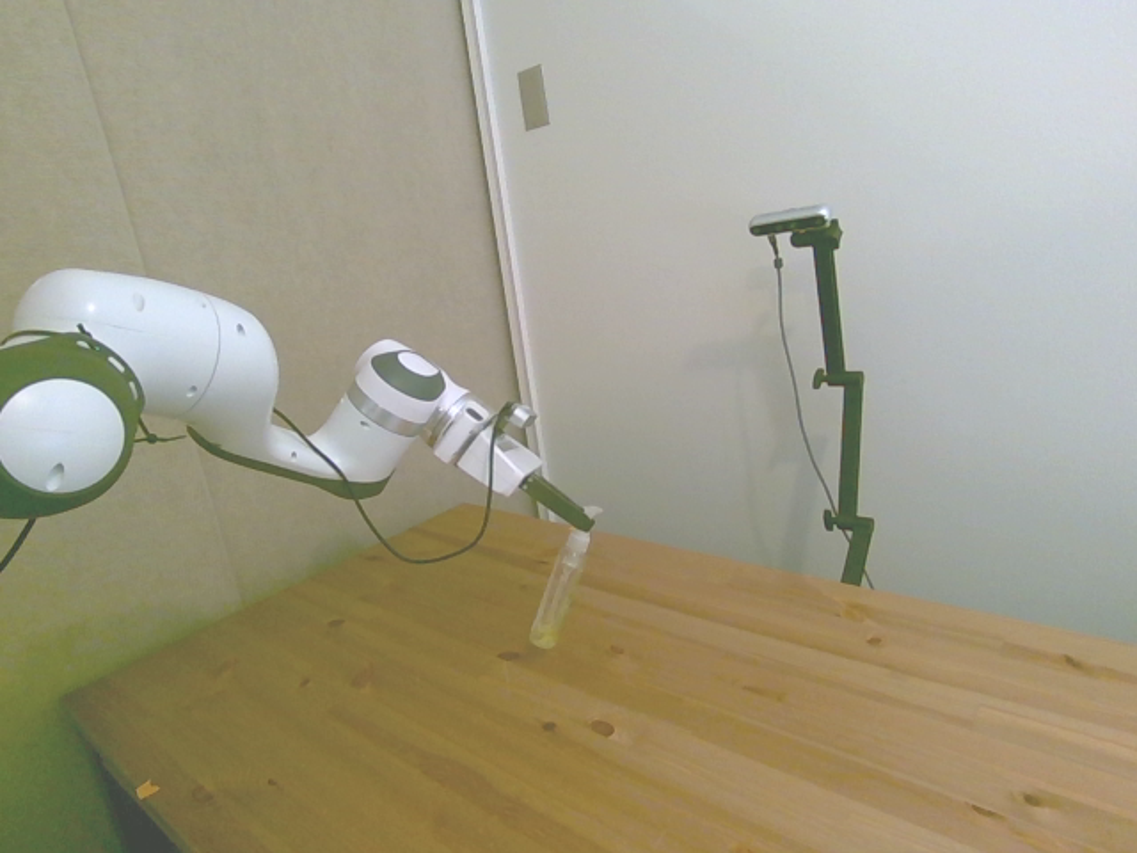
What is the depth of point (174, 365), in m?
0.54
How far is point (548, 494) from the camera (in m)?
0.87
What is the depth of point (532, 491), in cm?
87.0
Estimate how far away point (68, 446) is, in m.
0.42
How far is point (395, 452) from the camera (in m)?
0.80
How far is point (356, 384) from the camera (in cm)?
78.4
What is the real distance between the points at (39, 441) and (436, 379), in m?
0.43
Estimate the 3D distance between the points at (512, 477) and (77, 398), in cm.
44.0
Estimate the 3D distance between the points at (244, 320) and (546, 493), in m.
0.41
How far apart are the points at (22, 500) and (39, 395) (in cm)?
6.2
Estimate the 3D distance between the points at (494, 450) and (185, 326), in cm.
34.5
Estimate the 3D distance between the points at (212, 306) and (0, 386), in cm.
19.3
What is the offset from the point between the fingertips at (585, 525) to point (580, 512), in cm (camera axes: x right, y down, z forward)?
-0.7, -1.7, -1.0
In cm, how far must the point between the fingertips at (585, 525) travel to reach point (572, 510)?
2.7
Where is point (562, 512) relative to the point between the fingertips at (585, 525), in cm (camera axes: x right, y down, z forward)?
-2.9, -1.7, -1.2
